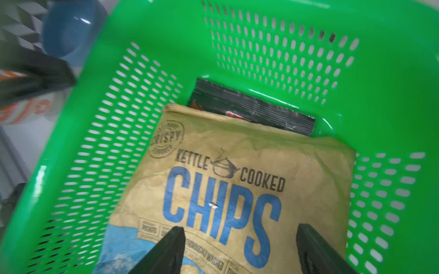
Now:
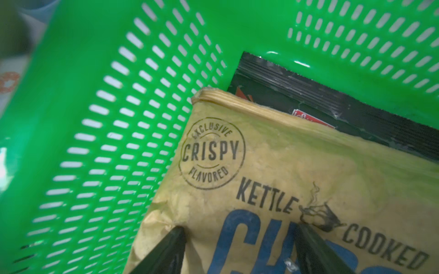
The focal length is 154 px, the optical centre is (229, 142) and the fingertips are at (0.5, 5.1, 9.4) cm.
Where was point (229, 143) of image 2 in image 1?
[175, 132]
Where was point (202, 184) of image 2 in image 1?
[158, 155]
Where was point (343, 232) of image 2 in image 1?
[240, 174]
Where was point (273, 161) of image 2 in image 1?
[197, 139]
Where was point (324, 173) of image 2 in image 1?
[227, 142]
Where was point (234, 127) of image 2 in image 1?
[180, 123]
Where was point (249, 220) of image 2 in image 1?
[182, 172]
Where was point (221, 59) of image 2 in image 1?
[177, 82]
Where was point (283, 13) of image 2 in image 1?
[209, 53]
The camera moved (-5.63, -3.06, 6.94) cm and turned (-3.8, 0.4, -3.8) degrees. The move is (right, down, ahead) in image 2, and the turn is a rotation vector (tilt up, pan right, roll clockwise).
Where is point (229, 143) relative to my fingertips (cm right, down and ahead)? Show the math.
Match in image 1: (175, 132)
Lens distortion: small
Corrected for the turn = (175, 132) rotated by (3.8, -0.4, 3.8) degrees = (175, 118)
Parallax in x = 175 - 229 = -54 px
Pixels from centre = 175 - 229 = -54 px
Depth = (focal length × move right - pixels from centre × move ahead) / parallax = (154 × (-5.63) - (-54) × 6.94) / (-54) = (-867.02 - (-374.76)) / (-54) = -492.26 / (-54) = 9.1 cm
Right of the camera = (x - centre x) × depth / focal length = (229 - 229) × 9.1 / 154 = 0.0 cm
Down from the camera = (y - centre y) × depth / focal length = (143 - 142) × 9.1 / 154 = 0.1 cm
Offset = (right, down, depth) - fingertips = (0.0, 0.1, 9.1) - (0.5, 5.1, 9.4) = (-0.5, -5.0, -0.3) cm
If I closed now, would that point be between the fingertips? no
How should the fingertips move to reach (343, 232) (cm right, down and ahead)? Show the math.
Match in image 1: (240, 174)
Lens distortion: small
Corrected for the turn = (240, 174) rotated by (3.8, -0.4, 3.8) degrees = (237, 164)
Parallax in x = 237 - 343 = -106 px
Pixels from centre = 237 - 229 = 8 px
Depth = (focal length × move right - pixels from centre × move ahead) / parallax = (154 × (-5.63) - 8 × 6.94) / (-106) = (-867.02 - 55.52) / (-106) = -922.54 / (-106) = 8.7 cm
Right of the camera ≈ 6.5 cm
Down from the camera ≈ 4.8 cm
Offset = (right, down, depth) - fingertips = (6.5, 4.8, 8.7) - (0.5, 5.1, 9.4) = (6.0, -0.3, -0.7) cm
If I closed now, would that point be between the fingertips? no
